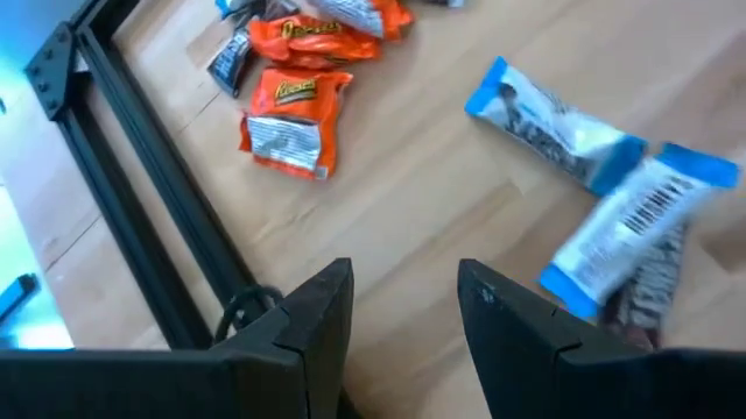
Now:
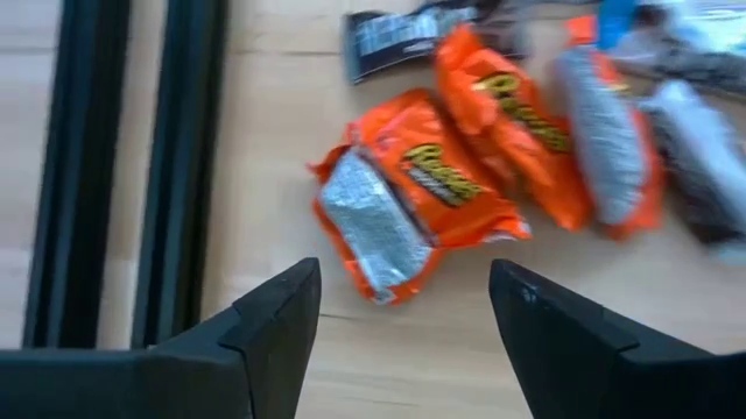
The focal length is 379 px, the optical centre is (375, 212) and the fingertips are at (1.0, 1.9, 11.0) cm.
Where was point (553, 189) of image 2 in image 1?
[344, 47]
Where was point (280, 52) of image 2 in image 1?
[195, 116]
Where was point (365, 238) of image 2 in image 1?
[286, 149]
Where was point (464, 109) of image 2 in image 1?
[275, 52]
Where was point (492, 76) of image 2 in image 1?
[281, 28]
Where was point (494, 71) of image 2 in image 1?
[281, 25]
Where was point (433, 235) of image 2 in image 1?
[315, 120]
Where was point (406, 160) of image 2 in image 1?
[277, 99]
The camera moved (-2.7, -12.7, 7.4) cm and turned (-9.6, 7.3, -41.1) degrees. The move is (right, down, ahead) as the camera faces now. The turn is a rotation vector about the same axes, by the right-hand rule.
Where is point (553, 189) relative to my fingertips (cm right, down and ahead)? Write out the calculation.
Match in image 1: (344, 47)
Lens distortion: small
Corrected for the turn = (344, 47) rotated by (9.6, -7.3, 41.1) degrees = (445, -24)
Shift in y = -24 - 189 = -213 px
Pixels from centre = -24 - 212 = -236 px
Depth = (focal length × move down - pixels from centre × move ahead) / shift = (379 × (-12.7) - (-236) × 7.4) / (-213) = (-4813.3 - (-1746.4)) / (-213) = -3066.9 / (-213) = 14.4 cm
Right of the camera = (x - centre x) × depth / focal length = (553 - 375) × 14.4 / 379 = 6.8 cm
Down from the camera = (y - centre y) × depth / focal length = (189 - 212) × 14.4 / 379 = -0.9 cm
Offset = (right, down, depth) - fingertips = (6.8, -0.9, 14.4) - (1.0, 1.9, 11.0) = (5.8, -2.8, 3.4) cm
Between the fingers? no
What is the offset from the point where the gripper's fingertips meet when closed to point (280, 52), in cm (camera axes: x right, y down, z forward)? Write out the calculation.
Match in image 1: (195, 116)
Lens distortion: small
Corrected for the turn = (195, 116) rotated by (9.6, -7.3, 41.1) degrees = (268, -88)
Shift in y = -88 - 52 = -140 px
Pixels from centre = -88 - 212 = -300 px
Depth = (focal length × move down - pixels from centre × move ahead) / shift = (379 × (-12.7) - (-300) × 7.4) / (-140) = (-4813.3 - (-2220)) / (-140) = -2593.3 / (-140) = 18.5 cm
Right of the camera = (x - centre x) × depth / focal length = (280 - 375) × 18.5 / 379 = -4.6 cm
Down from the camera = (y - centre y) × depth / focal length = (52 - 212) × 18.5 / 379 = -7.8 cm
Offset = (right, down, depth) - fingertips = (-4.6, -7.8, 18.5) - (1.0, 1.9, 11.0) = (-5.6, -9.7, 7.5) cm
Between the fingers? no
